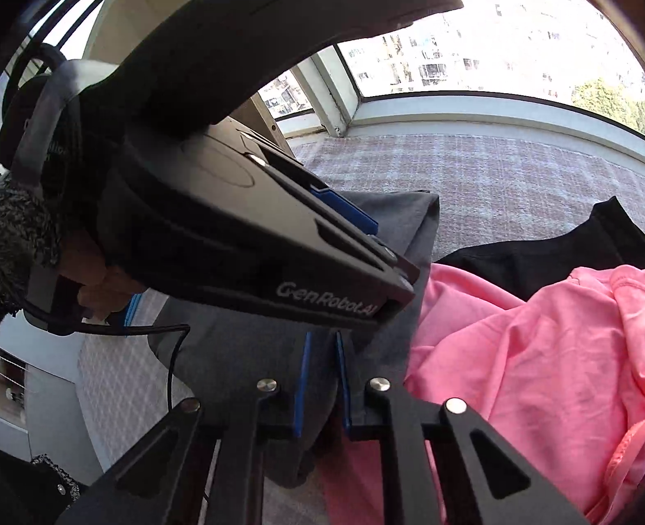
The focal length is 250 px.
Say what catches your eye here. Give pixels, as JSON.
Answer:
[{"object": "glass stand pale apartment blocks", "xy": [486, 50]}]

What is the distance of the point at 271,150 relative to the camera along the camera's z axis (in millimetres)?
102

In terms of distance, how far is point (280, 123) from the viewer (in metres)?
0.382

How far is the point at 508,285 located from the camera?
13.9 cm

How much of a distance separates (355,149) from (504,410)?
0.988 ft

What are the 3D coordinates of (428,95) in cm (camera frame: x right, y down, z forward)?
(13.9, -22.1, 25.9)

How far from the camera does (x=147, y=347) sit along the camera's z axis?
0.970 ft

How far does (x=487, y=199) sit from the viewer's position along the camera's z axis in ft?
0.610

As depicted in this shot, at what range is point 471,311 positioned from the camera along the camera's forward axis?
0.126 meters

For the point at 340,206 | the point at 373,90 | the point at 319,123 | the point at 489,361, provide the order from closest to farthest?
the point at 489,361, the point at 340,206, the point at 373,90, the point at 319,123

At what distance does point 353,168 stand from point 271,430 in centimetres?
26.8

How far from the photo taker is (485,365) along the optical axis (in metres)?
0.097

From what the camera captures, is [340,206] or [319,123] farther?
[319,123]

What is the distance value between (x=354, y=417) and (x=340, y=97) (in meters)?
0.339

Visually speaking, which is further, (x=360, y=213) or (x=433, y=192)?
(x=433, y=192)

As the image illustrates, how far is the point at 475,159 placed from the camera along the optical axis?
21.0cm

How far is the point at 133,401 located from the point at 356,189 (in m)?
0.435

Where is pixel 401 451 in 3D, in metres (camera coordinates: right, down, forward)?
(0.020, 0.048, 0.049)
